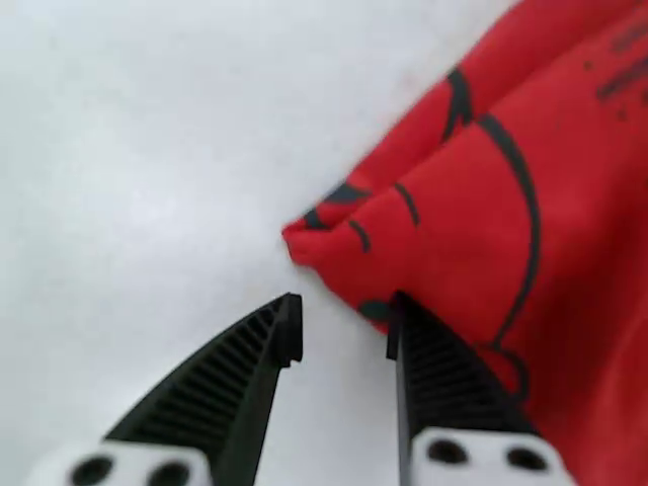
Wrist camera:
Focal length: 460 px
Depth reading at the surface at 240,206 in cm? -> 13.6
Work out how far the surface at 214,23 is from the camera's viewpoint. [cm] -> 11.5
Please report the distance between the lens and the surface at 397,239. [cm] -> 12.6
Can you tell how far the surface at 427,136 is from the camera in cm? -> 12.4
